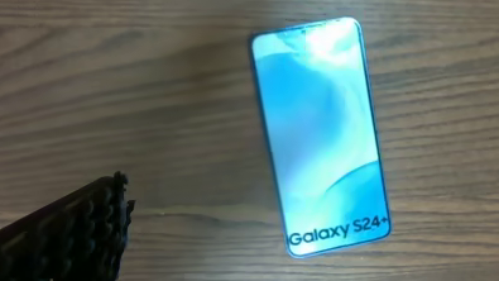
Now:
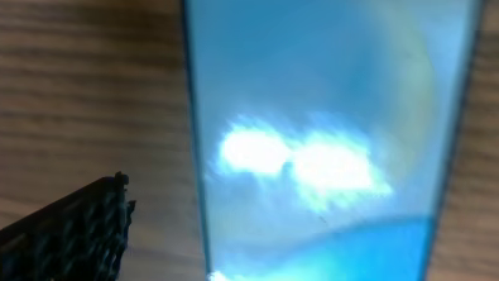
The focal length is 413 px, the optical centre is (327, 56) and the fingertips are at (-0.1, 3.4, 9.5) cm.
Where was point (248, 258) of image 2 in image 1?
[301, 211]
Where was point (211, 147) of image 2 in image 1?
[279, 160]
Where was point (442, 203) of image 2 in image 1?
[382, 158]
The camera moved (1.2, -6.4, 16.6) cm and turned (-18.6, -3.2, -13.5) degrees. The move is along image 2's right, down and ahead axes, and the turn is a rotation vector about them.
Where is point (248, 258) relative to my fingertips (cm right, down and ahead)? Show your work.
Same point in image 1: (301, 211)
Lens distortion: small
Without the rotation = (301, 211) rotated by (18.6, 3.2, 13.5) degrees = (307, 64)
Parallax in y = 64 - 258 = -194 px
Pixels from centre = 64 - 56 = 8 px
Depth = (focal length * move down - pixels from centre * move ahead) / parallax = (413 * (-6.4) - 8 * 16.6) / (-194) = (-2643.2 - 132.8) / (-194) = -2776 / (-194) = 14.3 cm
Right of the camera = (x - centre x) * depth / focal length = (248 - 327) * 14.3 / 413 = -2.7 cm
Down from the camera = (y - centre y) * depth / focal length = (258 - 56) * 14.3 / 413 = 7.0 cm
From the fingertips = (right, down, depth) - fingertips = (-2.7, 7.0, 14.3) - (-0.1, 3.4, 9.5) = (-2.6, 3.6, 4.8) cm
Between the fingers? no
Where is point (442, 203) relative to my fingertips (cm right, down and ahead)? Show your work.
Same point in image 1: (382, 158)
Lens distortion: small
Without the rotation = (382, 158) rotated by (18.6, 3.2, 13.5) degrees = (394, 36)
Parallax in y = 36 - 203 = -167 px
Pixels from centre = 36 - 56 = -20 px
Depth = (focal length * move down - pixels from centre * move ahead) / parallax = (413 * (-6.4) - (-20) * 16.6) / (-167) = (-2643.2 - (-332)) / (-167) = -2311.2 / (-167) = 13.8 cm
Right of the camera = (x - centre x) * depth / focal length = (442 - 327) * 13.8 / 413 = 3.8 cm
Down from the camera = (y - centre y) * depth / focal length = (203 - 56) * 13.8 / 413 = 4.9 cm
From the fingertips = (right, down, depth) - fingertips = (3.8, 4.9, 13.8) - (-0.1, 3.4, 9.5) = (3.9, 1.5, 4.3) cm
Between the fingers? no
